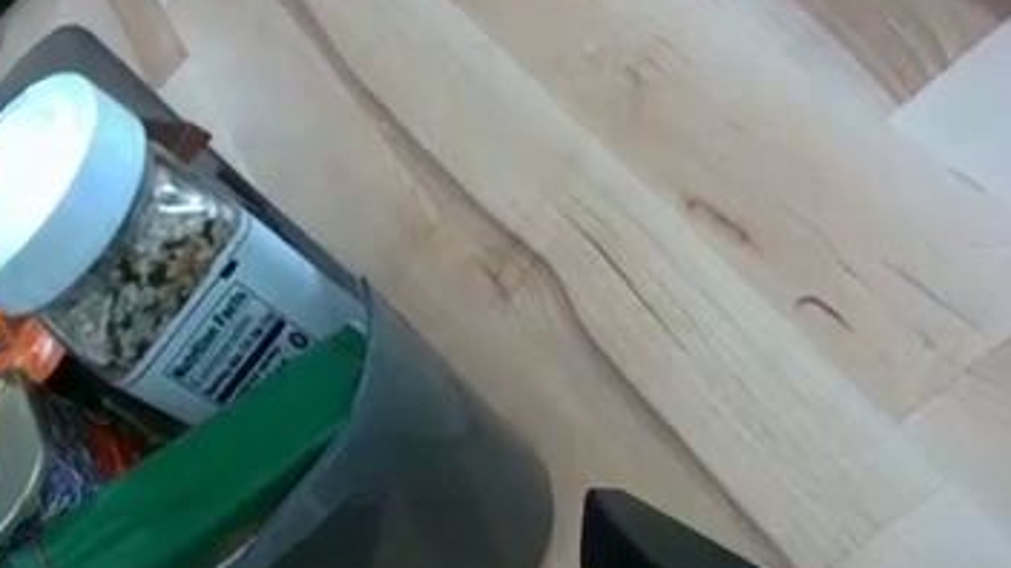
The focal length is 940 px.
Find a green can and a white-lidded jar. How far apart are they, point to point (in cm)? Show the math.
Green can: pixel (176, 520), depth ≈ 15.4 cm
White-lidded jar: pixel (47, 176), depth ≈ 16.1 cm
Gap across the image ≈ 6.4 cm
Depth gap = 16.1 - 15.4 = 0.7 cm
Distance = √(gap across the image² + depth gap²) = √(6.4² + 0.7²) = 6.4 cm
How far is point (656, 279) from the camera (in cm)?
21.4
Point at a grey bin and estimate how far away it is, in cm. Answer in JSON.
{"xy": [449, 494], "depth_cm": 16.6}
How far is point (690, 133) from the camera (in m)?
0.225
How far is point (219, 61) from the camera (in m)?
0.372
